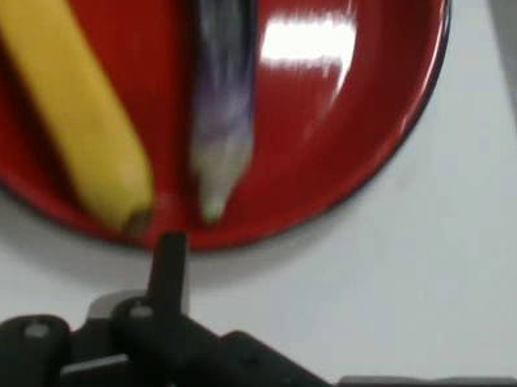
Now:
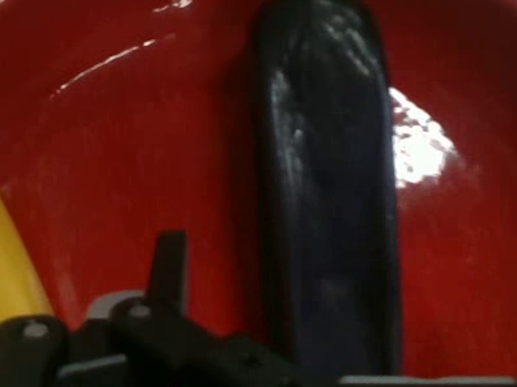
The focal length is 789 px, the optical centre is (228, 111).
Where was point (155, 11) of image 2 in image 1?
out of view
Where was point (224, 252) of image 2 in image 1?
out of view
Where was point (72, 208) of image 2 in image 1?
out of view
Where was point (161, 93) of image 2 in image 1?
out of view
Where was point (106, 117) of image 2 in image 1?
out of view
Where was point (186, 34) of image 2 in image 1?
out of view
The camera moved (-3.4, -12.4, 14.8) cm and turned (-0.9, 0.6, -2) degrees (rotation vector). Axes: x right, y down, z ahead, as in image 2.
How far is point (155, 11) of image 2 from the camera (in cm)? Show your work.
In image 1: out of view, so can't triangulate
Estimated depth ≈ 25.8 cm
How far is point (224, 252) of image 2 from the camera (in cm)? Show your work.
In image 1: out of view, so can't triangulate
Estimated depth ≈ 24.9 cm
